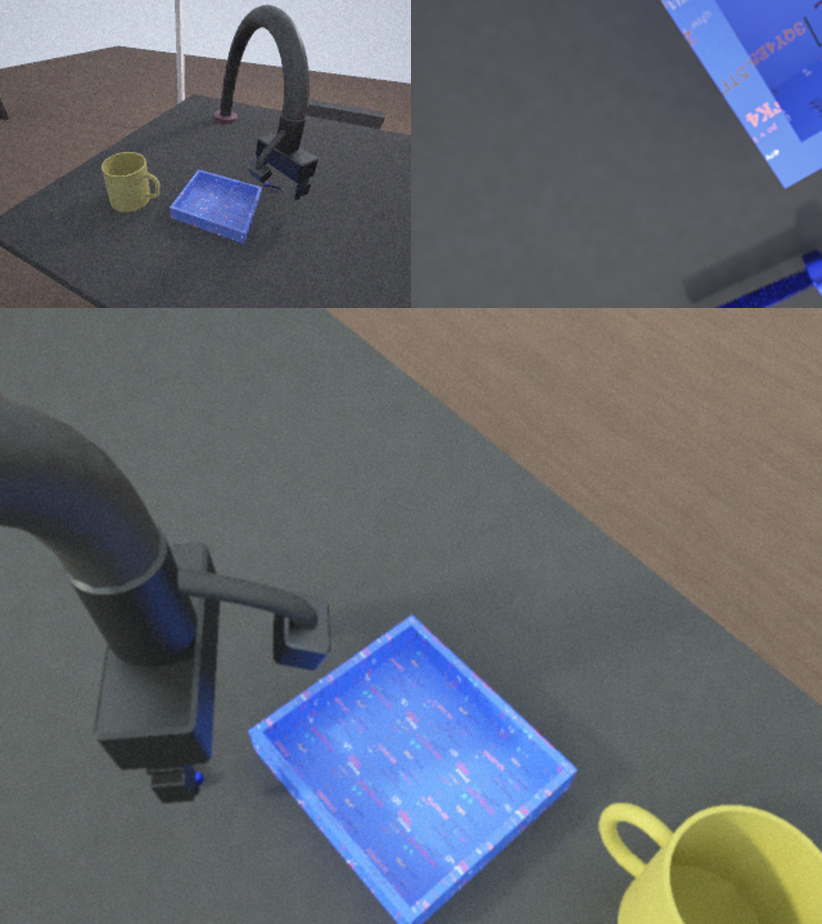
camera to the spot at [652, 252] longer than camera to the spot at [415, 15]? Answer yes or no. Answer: Yes
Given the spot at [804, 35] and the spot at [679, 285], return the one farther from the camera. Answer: spot at [679, 285]
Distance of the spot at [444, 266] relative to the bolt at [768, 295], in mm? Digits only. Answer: 90
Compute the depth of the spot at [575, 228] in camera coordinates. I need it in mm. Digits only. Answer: 115
